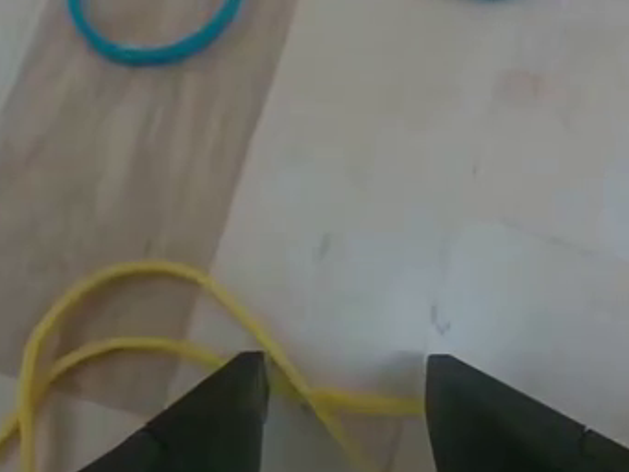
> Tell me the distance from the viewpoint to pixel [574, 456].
About 0.067 meters.
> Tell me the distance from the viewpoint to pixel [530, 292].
About 0.120 meters.
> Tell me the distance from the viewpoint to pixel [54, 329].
About 0.106 meters.
